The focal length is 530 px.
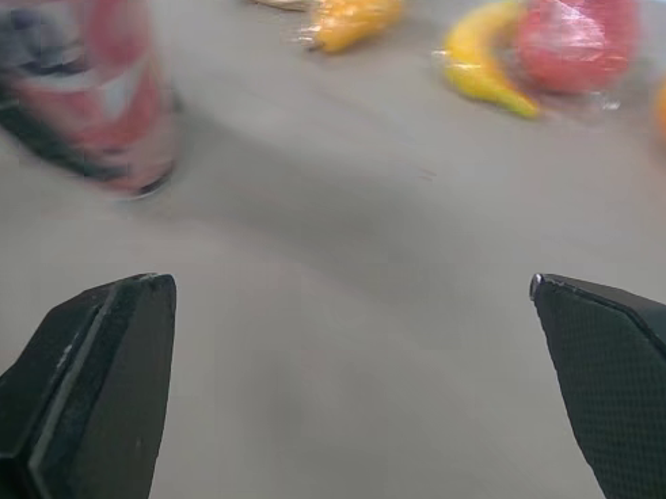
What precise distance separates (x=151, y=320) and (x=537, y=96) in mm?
345

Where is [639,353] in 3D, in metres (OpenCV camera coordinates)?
(0.041, 0.014, 0.073)

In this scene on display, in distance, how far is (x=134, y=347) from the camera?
7.3 cm

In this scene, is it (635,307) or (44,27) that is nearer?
(635,307)

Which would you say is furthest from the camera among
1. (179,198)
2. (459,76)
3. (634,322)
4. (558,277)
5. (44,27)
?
(459,76)

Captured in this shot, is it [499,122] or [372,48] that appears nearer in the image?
[499,122]

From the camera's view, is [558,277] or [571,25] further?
[571,25]

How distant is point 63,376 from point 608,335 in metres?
0.075

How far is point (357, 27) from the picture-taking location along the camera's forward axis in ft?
1.387

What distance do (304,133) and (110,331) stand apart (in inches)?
11.23

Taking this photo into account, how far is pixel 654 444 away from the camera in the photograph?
0.071m

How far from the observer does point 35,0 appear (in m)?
0.188

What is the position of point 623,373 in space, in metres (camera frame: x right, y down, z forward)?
(0.041, 0.017, 0.077)

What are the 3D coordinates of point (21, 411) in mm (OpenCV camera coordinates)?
(-34, 18, 56)

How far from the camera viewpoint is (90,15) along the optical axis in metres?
0.202

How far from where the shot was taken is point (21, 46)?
0.201 m

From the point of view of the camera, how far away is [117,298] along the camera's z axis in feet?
0.246

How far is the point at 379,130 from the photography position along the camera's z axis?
13.43 inches

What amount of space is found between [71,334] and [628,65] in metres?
0.394

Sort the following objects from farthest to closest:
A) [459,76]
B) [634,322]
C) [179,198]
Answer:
[459,76] > [179,198] > [634,322]

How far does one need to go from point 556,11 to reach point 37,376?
1.223 ft

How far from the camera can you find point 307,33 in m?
0.421

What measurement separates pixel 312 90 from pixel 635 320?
1.111 ft
